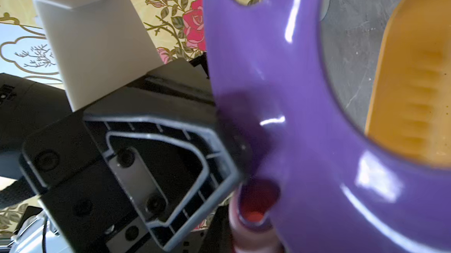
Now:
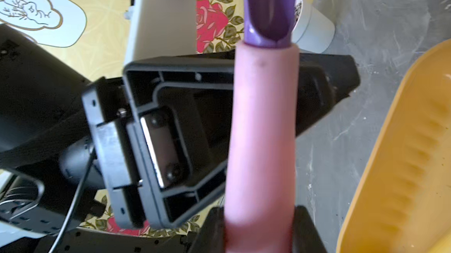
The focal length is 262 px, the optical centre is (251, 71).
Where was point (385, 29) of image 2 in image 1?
out of view
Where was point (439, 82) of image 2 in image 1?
[426, 28]
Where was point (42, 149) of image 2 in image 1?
moved
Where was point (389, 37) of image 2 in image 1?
out of view
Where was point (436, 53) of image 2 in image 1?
out of view
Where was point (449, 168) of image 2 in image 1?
out of view
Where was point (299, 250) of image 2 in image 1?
on the gripper
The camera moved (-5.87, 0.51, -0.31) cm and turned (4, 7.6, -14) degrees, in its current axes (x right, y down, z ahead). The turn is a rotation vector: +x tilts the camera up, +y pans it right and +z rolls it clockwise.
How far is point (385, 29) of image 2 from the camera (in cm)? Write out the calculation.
Match in image 1: out of view, so can't triangulate
Depth by eye ≈ 39.0 cm
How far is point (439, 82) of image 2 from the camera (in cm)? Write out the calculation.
Match in image 1: (426, 28)
Lens distortion: small
Without the rotation = (426, 28) rotated by (-4, -7.6, 14) degrees = (382, 85)
Shift in x = 382 − 439 = -57 px
Pixels from centre = 382 − 251 = 131 px
Depth = (focal length × move right − pixels from centre × move ahead) ÷ shift = (262 × (-5.87) − 131 × (-0.31)) ÷ (-57) = (-1537.94 − (-40.61)) ÷ (-57) = -1497.33 ÷ (-57) = 26.3 cm
